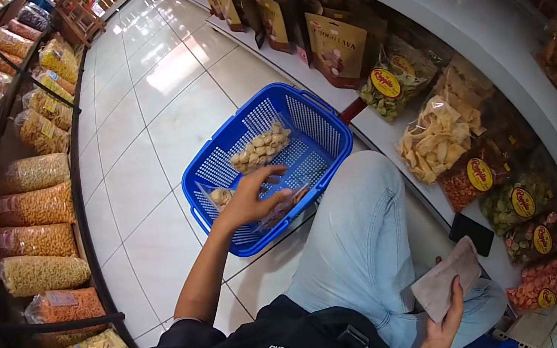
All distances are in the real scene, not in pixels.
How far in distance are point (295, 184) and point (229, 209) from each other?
32.6 centimetres

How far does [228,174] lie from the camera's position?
27.32 inches

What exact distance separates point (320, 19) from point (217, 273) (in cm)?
64.1

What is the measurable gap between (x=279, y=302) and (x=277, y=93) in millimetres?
558

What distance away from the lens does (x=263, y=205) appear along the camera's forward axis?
45.0 centimetres

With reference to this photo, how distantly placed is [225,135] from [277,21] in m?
0.40

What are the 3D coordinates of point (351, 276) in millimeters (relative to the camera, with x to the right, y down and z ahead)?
(147, 215, 425)

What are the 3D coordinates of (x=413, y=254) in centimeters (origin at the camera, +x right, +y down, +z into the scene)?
(39.1, 24.3, 55.9)

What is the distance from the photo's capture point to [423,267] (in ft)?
1.76

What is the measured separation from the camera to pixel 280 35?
663 millimetres

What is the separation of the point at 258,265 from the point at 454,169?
0.63 m

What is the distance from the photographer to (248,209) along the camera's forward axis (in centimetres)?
43.8

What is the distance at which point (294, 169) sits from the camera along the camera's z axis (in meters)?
0.73

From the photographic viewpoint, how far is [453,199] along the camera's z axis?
1.538ft

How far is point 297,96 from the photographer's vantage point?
555mm

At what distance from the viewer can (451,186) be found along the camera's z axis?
46.5 centimetres

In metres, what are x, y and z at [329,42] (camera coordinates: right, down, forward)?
(0.131, -0.351, 0.527)
